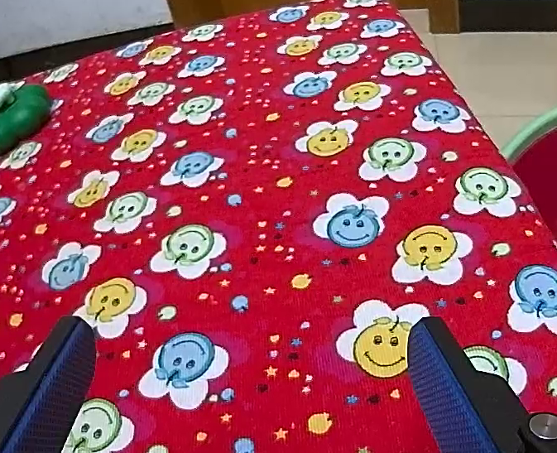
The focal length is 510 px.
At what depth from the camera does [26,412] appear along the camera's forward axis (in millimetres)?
76

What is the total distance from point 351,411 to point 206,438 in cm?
5.8

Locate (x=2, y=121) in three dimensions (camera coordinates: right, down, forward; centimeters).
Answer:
(-24.6, -9.0, 40.1)

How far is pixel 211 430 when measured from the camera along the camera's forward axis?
0.194 m

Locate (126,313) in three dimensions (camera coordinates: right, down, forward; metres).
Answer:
(-0.076, 0.044, 0.246)

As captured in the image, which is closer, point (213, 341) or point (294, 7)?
point (213, 341)

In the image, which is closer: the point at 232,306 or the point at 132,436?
the point at 132,436

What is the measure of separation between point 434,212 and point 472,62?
131.1 centimetres

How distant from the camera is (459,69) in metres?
1.361

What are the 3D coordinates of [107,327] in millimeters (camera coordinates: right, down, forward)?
(-84, 51, 241)

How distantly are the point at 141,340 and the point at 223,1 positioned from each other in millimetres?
1830

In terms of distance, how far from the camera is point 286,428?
189mm

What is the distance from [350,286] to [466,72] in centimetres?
130.7

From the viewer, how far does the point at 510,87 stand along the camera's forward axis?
1262mm

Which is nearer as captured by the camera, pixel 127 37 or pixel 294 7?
pixel 294 7

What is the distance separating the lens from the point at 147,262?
10.61 inches

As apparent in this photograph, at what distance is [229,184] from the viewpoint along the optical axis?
11.87 inches

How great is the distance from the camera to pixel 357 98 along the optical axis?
0.338 meters

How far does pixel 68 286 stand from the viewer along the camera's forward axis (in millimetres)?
266

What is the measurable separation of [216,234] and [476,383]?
20.4 centimetres

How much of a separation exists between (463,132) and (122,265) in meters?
0.212

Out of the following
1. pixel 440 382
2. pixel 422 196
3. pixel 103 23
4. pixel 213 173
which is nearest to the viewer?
pixel 440 382

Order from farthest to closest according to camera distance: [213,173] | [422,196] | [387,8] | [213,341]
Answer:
1. [387,8]
2. [213,173]
3. [422,196]
4. [213,341]
